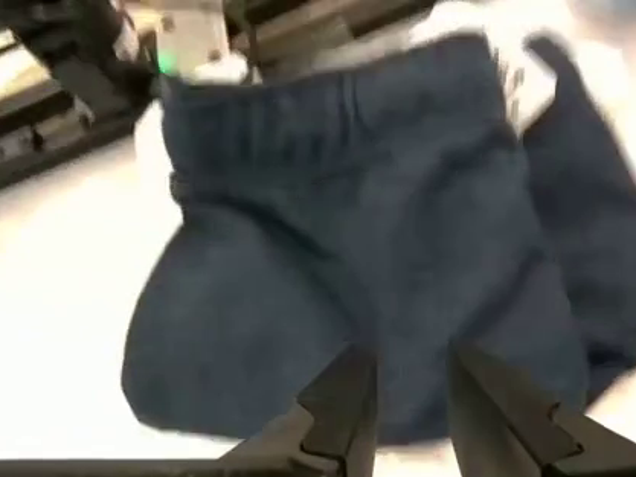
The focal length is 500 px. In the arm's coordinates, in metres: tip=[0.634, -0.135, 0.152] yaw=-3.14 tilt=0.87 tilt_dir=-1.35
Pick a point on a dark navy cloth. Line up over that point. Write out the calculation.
Dark navy cloth: at (375, 235)
Going straight down, the gripper lands at: (457, 452)
Offset right in the picture: about -0.022 m
Offset up in the picture: about 0.077 m
Picture right, in the arm's axes = (cos(yaw), sin(yaw)) = (cos(-3.14), sin(-3.14)) = (-1.000, -0.002)
Picture up, in the arm's axes = (-sin(yaw), cos(yaw)) = (0.002, -1.000)
Move = offset right * picture right + offset up * picture up = -0.022 * (-1.000, -0.002) + 0.077 * (0.002, -1.000) = (0.022, -0.077) m
New position = tip + move = (0.634, -0.135) + (0.022, -0.077) = (0.656, -0.212) m
Length of the move = sqrt(0.022^2 + (-0.077)^2) = 0.080 m
Lined up before the move (within 0.02 m)? 0.080 >= 0.02, so no
